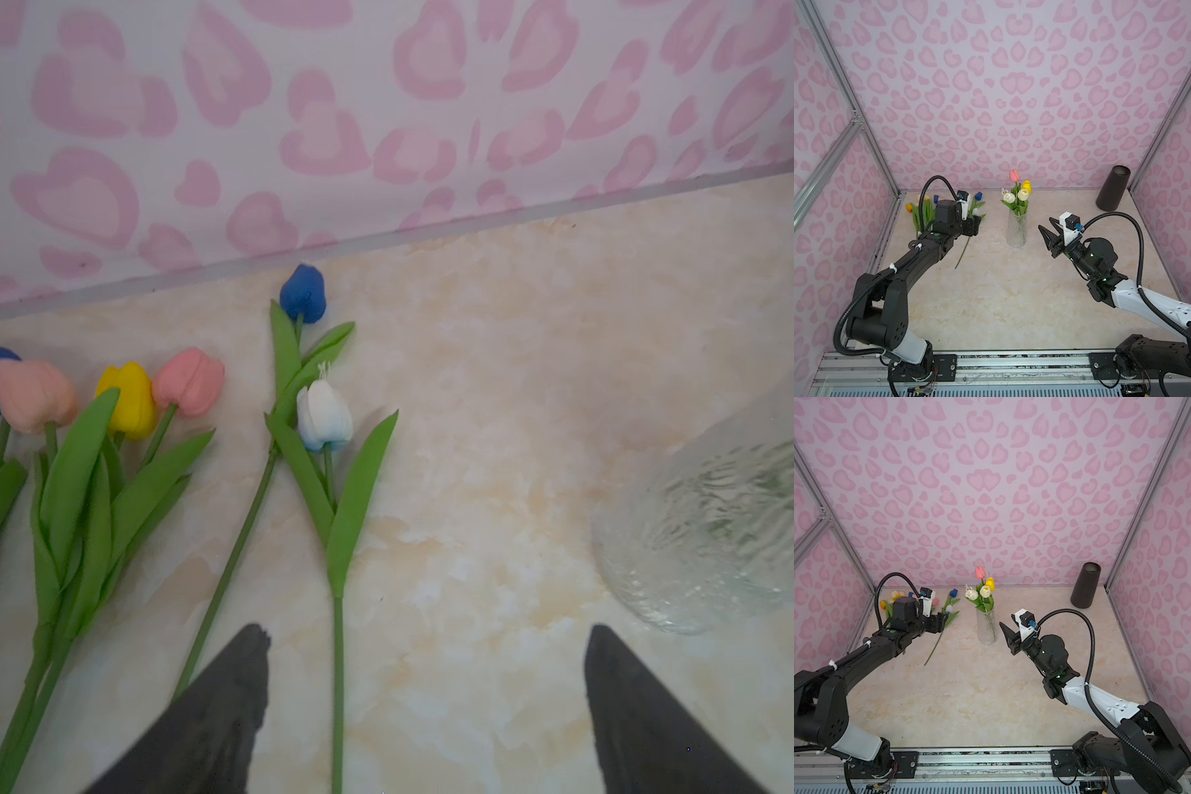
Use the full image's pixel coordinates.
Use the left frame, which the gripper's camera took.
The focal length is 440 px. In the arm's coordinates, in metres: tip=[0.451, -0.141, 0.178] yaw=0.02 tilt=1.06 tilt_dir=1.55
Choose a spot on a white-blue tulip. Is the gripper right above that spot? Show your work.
White-blue tulip: at (325, 416)
Going straight down, the gripper lands at: (395, 690)
Gap right in the image ~ -0.046 m
Gap up in the image ~ 0.133 m
Image right, in the arm's axes = (cos(yaw), sin(yaw)) = (cos(0.02), sin(0.02)) = (1.000, 0.020)
Image up, in the arm's axes = (-sin(yaw), cos(yaw)) = (-0.020, 1.000)
Move = gap right * image right + gap up * image up = -0.046 * (1.000, 0.020) + 0.133 * (-0.020, 1.000) = (-0.049, 0.132) m
Target = tip + move = (0.451, -0.141) + (-0.049, 0.132) = (0.402, -0.009) m
Distance to move = sqrt((-0.049)**2 + 0.132**2) = 0.141 m
Lined up (within 0.02 m)? 0.141 >= 0.02, so no
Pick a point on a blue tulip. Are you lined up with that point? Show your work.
Blue tulip: at (303, 293)
Going straight down, the gripper lands at: (395, 690)
Gap right in the image ~ -0.072 m
Gap up in the image ~ 0.228 m
Image right, in the arm's axes = (cos(yaw), sin(yaw)) = (cos(0.02), sin(0.02)) = (1.000, 0.020)
Image up, in the arm's axes = (-sin(yaw), cos(yaw)) = (-0.020, 1.000)
Move = gap right * image right + gap up * image up = -0.072 * (1.000, 0.020) + 0.228 * (-0.020, 1.000) = (-0.077, 0.227) m
Target = tip + move = (0.451, -0.141) + (-0.077, 0.227) = (0.374, 0.086) m
Distance to move = sqrt((-0.077)**2 + 0.227**2) = 0.240 m
Lined up (within 0.02 m)? 0.240 >= 0.02, so no
